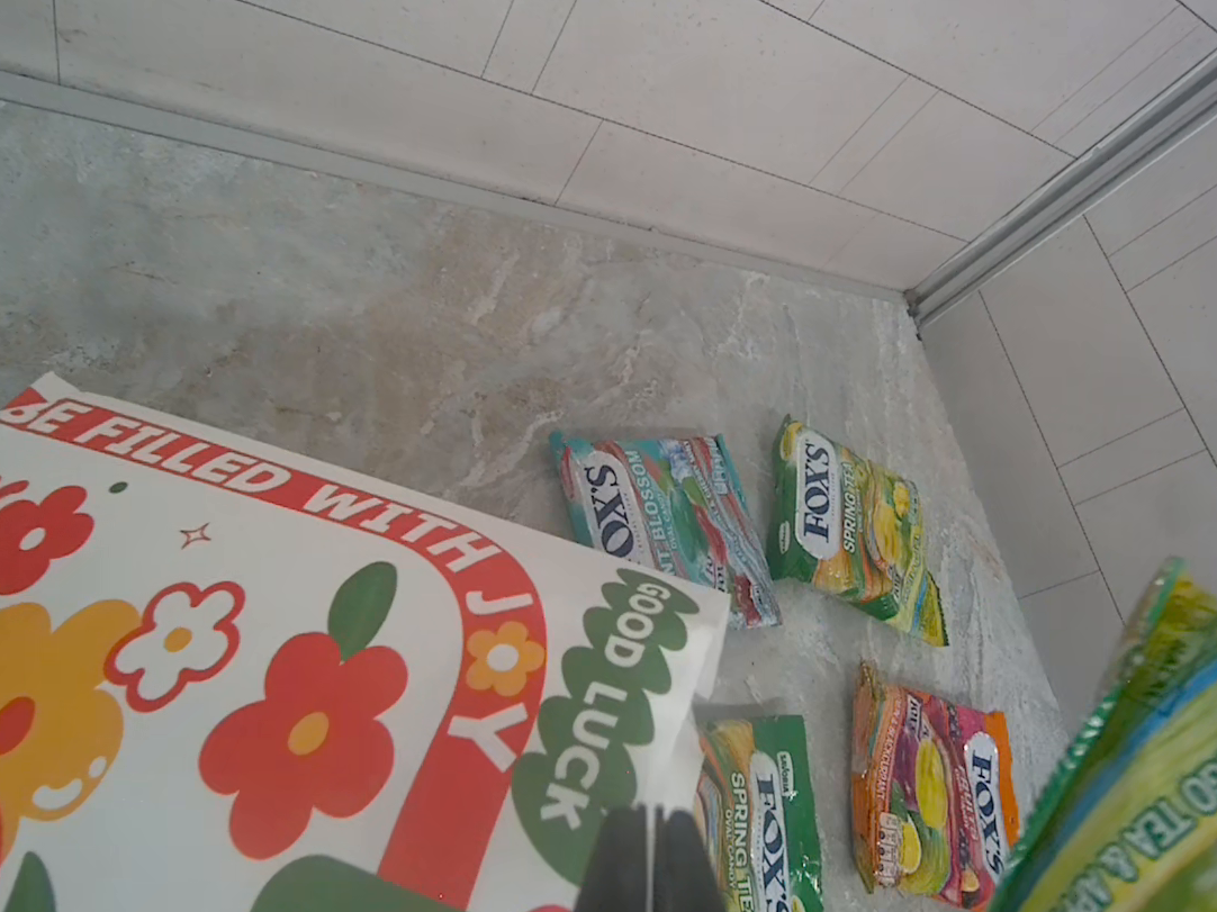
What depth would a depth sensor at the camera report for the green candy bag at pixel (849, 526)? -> About 598 millimetres
